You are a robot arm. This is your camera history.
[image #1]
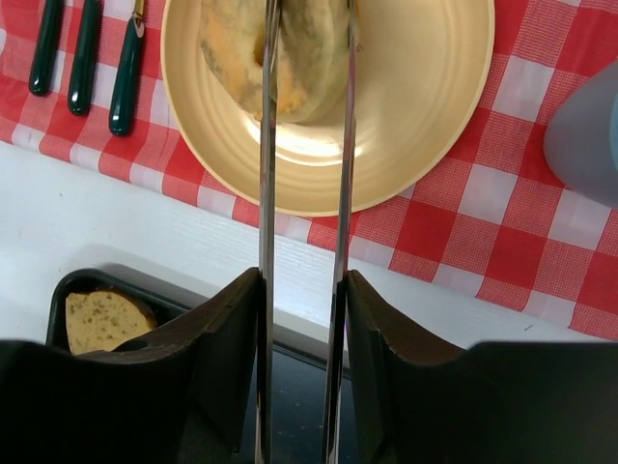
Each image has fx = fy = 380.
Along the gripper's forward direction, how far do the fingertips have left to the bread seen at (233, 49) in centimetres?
In the pointing direction, the distance still to close between the jaws and the bread seen at (233, 49) is 14.0 centimeters.
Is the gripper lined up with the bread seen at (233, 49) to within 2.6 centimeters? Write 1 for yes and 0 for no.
0
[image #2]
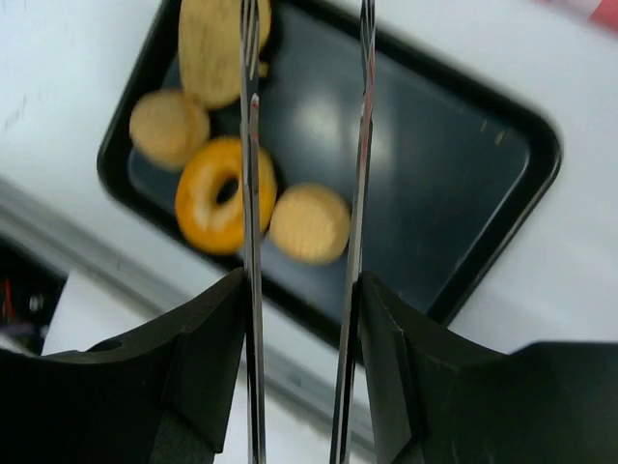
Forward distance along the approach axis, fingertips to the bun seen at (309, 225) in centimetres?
Ignoring sideways offset, the bun seen at (309, 225) is ahead of the fingertips along the tool axis by 11.2 centimeters.
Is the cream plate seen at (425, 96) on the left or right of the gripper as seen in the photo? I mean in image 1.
Relative to the gripper, the cream plate seen at (425, 96) is on the right.
